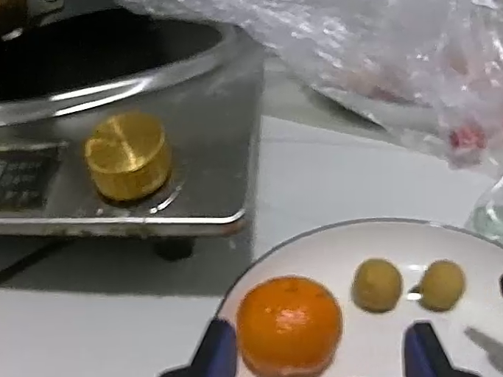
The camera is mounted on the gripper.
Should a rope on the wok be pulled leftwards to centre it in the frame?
no
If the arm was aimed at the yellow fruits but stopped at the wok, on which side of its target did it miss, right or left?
left
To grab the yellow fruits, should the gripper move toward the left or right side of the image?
right
